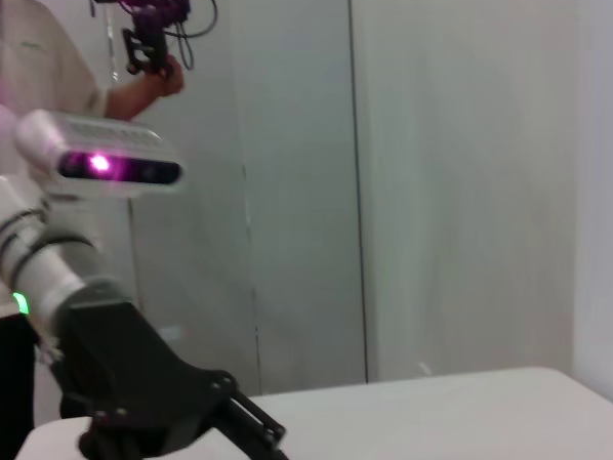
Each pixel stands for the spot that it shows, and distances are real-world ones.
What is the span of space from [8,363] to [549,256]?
0.93 m

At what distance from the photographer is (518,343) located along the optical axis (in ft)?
3.60

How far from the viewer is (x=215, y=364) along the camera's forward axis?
2004 mm

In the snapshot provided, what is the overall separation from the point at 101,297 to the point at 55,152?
0.08 m

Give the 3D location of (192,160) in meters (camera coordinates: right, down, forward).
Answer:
(-0.344, -0.210, 1.880)

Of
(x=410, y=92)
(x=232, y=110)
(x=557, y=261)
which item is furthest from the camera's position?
(x=232, y=110)

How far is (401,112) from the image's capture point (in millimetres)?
1514

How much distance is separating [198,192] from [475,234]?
37.94 inches

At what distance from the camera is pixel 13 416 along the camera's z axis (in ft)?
3.75

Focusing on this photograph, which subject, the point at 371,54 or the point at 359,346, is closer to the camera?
the point at 371,54

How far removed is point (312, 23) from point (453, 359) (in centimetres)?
104.9

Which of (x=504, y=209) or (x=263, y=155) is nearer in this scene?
(x=504, y=209)

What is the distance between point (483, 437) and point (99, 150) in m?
0.49

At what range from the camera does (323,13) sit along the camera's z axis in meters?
1.82

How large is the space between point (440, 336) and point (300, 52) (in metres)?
0.93

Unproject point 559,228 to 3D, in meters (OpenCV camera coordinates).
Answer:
(0.385, -0.002, 0.946)

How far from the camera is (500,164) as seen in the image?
109.4cm

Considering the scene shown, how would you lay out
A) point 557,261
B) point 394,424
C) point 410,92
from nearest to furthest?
1. point 394,424
2. point 557,261
3. point 410,92

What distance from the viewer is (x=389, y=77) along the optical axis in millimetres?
1573

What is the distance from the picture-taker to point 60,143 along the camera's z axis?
1.034 ft

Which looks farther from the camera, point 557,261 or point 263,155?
point 263,155

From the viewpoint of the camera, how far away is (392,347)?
5.761ft

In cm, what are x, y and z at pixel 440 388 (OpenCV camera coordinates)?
(16.2, 19.2, 75.1)
